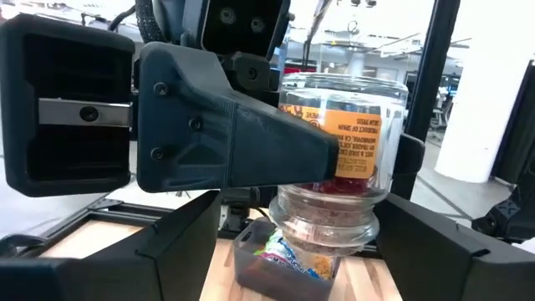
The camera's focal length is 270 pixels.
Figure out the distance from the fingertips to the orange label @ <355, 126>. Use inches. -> 1.6 inches
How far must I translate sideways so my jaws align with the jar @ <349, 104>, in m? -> 0.015 metres to the right
